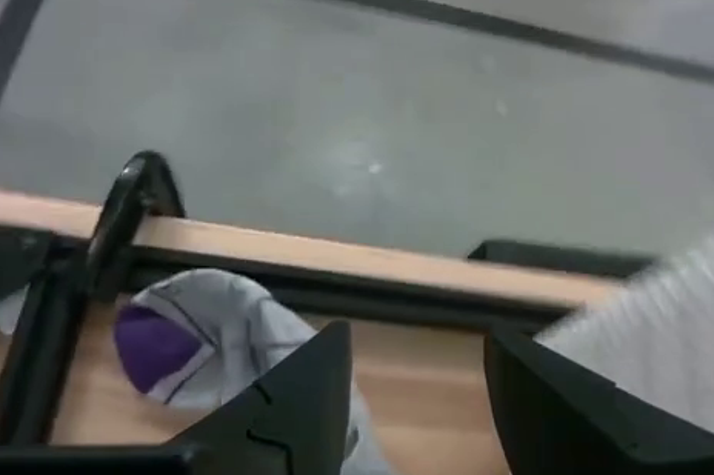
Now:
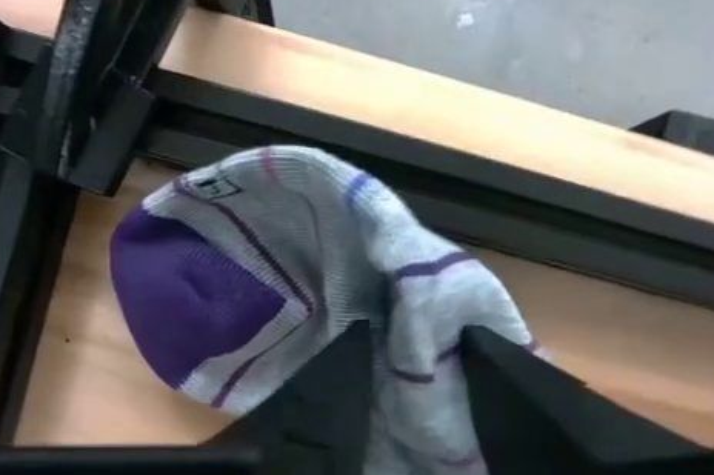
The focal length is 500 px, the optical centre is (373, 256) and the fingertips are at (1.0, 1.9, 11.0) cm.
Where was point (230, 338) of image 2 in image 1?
[178, 365]
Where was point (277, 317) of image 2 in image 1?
[198, 353]
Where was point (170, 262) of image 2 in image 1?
[145, 328]
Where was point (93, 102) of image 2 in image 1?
[106, 260]
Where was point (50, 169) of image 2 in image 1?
[83, 291]
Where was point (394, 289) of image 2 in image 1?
[257, 335]
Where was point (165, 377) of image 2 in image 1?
[140, 389]
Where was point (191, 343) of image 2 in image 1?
[157, 368]
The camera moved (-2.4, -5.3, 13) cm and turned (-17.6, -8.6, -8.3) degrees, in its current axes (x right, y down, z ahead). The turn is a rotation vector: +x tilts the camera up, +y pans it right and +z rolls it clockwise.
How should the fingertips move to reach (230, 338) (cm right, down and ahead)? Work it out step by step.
Same point in image 1: (178, 365)
Lens distortion: small
Without the rotation = (178, 365) rotated by (17.6, 8.6, 8.3) degrees = (260, 186)
Disparity in y = 186 − 338 = -152 px
Pixels from centre = 186 − 256 = -70 px
Depth = (focal length × move down − pixels from centre × move ahead) ÷ disparity = (500 × (-5.3) − (-70) × 13) ÷ (-152) = (-2650 − (-910)) ÷ (-152) = -1740 ÷ (-152) = 11.4 cm
Right of the camera = (x − centre x) × depth ÷ focal length = (230 − 373) × 11.4 ÷ 500 = -3.3 cm
Down from the camera = (y − centre y) × depth ÷ focal length = (338 − 256) × 11.4 ÷ 500 = 1.9 cm
From the fingertips = (right, down, depth) − fingertips = (-3.3, 1.9, 11.4) − (1.0, 1.9, 11.0) = (-4.3, 0.0, 0.4) cm
Between the fingers? maybe
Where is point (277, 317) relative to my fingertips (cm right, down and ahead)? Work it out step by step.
Same point in image 1: (198, 353)
Lens distortion: small
Without the rotation = (198, 353) rotated by (17.6, 8.6, 8.3) degrees = (279, 178)
Disparity in y = 178 − 317 = -139 px
Pixels from centre = 178 − 256 = -78 px
Depth = (focal length × move down − pixels from centre × move ahead) ÷ disparity = (500 × (-5.3) − (-78) × 13) ÷ (-139) = (-2650 − (-1014)) ÷ (-139) = -1636 ÷ (-139) = 11.8 cm
Right of the camera = (x − centre x) × depth ÷ focal length = (277 − 373) × 11.8 ÷ 500 = -2.3 cm
Down from the camera = (y − centre y) × depth ÷ focal length = (317 − 256) × 11.8 ÷ 500 = 1.4 cm
From the fingertips = (right, down, depth) − fingertips = (-2.3, 1.4, 11.8) − (1.0, 1.9, 11.0) = (-3.3, -0.5, 0.8) cm
Between the fingers? maybe
